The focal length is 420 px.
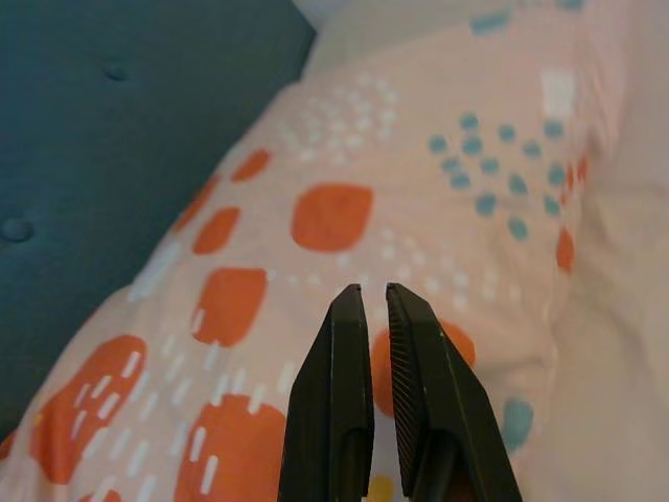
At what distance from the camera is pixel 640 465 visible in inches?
8.84

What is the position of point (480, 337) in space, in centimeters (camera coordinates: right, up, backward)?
(7.7, -4.8, -22.1)

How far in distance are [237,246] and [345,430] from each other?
248 mm

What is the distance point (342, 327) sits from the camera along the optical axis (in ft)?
0.286

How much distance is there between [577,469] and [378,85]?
0.299 metres

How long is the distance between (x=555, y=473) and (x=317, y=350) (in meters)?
0.229

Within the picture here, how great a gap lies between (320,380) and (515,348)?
0.588 feet

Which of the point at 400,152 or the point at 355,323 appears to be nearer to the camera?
the point at 355,323

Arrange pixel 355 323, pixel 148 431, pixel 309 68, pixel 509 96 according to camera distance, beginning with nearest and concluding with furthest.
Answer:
pixel 355 323 < pixel 148 431 < pixel 509 96 < pixel 309 68

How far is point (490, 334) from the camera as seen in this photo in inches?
8.76

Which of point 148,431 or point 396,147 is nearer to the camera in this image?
point 148,431

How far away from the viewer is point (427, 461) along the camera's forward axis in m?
0.071

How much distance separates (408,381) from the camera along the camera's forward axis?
8.0cm

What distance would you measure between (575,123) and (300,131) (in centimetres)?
20.6

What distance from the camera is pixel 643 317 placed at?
0.851 ft

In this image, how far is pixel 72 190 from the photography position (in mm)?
443

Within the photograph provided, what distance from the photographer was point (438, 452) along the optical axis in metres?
0.070

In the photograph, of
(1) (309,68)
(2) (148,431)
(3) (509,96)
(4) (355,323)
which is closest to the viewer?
(4) (355,323)

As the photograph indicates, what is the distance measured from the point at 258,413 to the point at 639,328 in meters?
0.231

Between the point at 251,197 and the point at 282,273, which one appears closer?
the point at 282,273

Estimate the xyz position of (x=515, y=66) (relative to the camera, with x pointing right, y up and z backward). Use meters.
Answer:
(0.130, 0.127, -0.302)

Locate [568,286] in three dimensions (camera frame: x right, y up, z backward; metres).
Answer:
(0.162, -0.028, -0.291)

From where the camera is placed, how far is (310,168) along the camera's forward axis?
314mm
